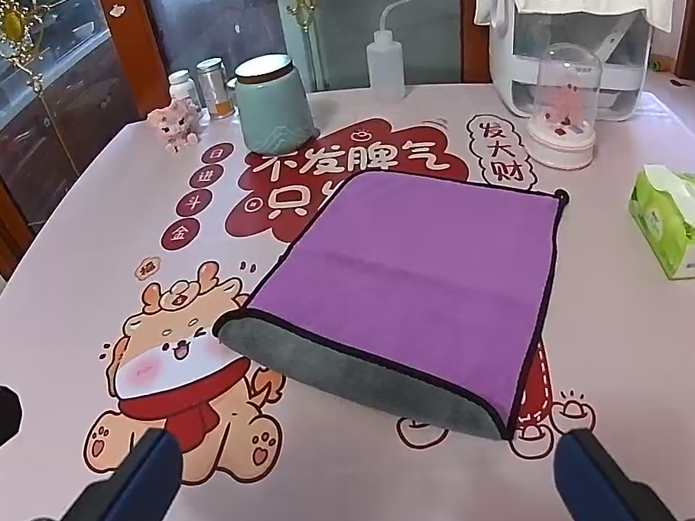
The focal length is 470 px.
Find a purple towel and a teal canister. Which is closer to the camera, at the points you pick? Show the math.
Purple towel: at (410, 298), depth ≈ 47.7 cm
Teal canister: at (274, 111), depth ≈ 64.3 cm
Compare the depths: 47.7 < 64.3
Closer to the camera: purple towel
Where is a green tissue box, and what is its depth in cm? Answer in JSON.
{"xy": [686, 225], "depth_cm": 42.6}
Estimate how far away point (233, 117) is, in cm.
82.1
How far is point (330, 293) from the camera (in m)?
0.491
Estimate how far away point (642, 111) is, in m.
0.724
